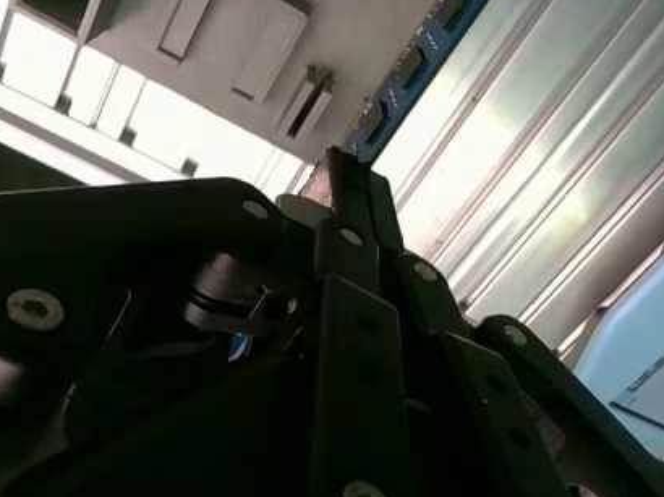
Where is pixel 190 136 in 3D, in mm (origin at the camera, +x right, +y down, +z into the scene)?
(-82, -64, 365)

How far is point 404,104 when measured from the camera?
0.539 ft

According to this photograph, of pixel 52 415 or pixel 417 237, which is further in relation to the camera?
pixel 417 237

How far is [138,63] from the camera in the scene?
33.6 centimetres

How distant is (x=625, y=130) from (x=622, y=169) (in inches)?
0.94

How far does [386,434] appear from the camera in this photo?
0.076 metres

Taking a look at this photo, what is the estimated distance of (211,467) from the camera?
68mm

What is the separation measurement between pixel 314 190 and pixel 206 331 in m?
0.059

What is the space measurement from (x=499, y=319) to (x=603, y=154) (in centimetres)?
27.8

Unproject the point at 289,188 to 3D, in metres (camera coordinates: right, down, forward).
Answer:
(-0.026, -0.036, 0.383)

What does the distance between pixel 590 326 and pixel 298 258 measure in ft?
1.071

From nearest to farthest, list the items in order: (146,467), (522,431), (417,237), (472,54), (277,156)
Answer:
(146,467) < (522,431) < (472,54) < (277,156) < (417,237)

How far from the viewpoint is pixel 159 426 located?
7.0 centimetres

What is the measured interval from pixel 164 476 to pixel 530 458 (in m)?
0.046

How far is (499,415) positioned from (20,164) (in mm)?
1319

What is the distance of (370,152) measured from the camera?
0.164 m

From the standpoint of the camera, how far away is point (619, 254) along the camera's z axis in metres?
0.403

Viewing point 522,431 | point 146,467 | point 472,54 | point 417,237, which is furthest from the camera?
point 417,237

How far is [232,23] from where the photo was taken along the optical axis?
1.068ft

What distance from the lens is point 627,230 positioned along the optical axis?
39.4cm

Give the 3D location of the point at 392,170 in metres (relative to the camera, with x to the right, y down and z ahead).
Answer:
(0.035, -0.045, 0.375)

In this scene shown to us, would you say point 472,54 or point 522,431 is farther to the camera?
point 472,54

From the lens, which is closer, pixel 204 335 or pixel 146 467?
pixel 146 467
